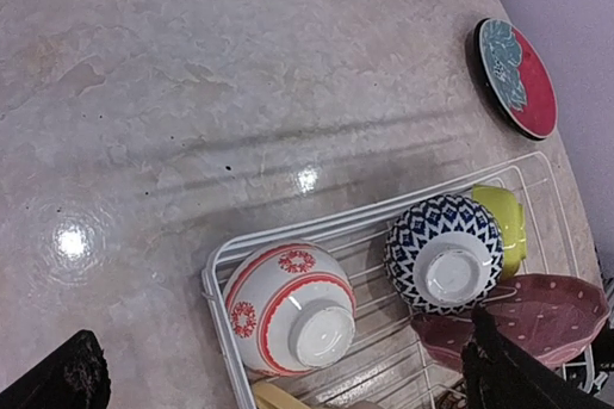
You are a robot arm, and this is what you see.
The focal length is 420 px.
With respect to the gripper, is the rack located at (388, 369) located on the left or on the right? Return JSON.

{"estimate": "right"}

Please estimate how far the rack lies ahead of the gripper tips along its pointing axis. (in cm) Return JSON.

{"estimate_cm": 17.6}

